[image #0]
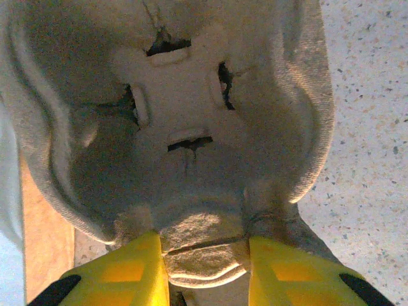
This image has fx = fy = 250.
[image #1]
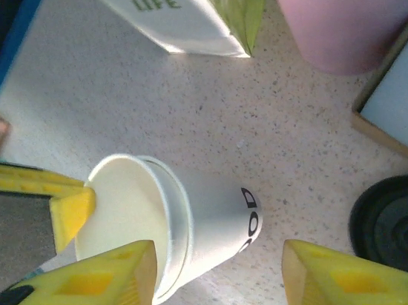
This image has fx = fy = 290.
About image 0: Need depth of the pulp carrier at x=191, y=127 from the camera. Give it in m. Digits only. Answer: 0.119
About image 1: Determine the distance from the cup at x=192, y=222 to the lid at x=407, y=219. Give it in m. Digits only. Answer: 0.154
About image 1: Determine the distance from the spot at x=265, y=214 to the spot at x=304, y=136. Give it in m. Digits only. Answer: 0.082
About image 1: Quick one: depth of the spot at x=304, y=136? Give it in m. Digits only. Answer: 0.268
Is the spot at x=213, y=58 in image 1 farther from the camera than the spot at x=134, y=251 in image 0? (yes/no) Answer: yes
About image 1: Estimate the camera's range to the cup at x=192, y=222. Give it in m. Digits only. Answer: 0.154
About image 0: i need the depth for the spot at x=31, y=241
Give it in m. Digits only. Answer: 0.123
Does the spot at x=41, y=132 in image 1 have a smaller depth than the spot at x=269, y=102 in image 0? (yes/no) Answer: no
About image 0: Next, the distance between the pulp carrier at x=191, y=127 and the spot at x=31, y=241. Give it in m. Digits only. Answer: 0.098
